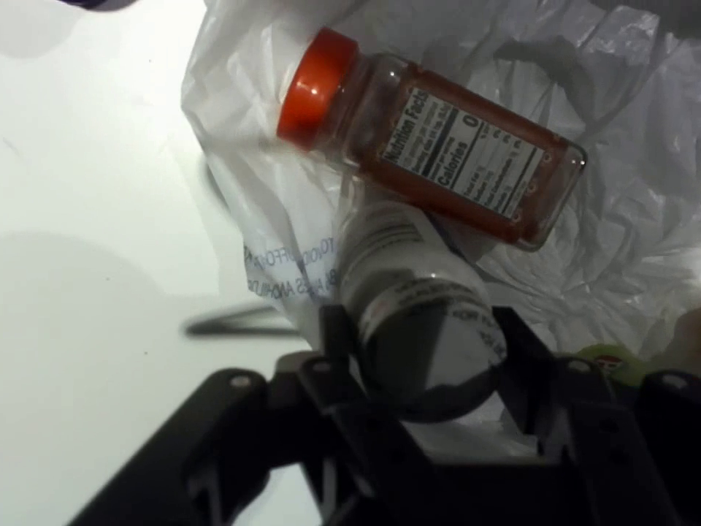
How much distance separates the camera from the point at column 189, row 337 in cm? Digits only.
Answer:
25.5
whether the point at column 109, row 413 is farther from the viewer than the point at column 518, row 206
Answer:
Yes.
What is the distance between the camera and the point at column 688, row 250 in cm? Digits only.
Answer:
23.8
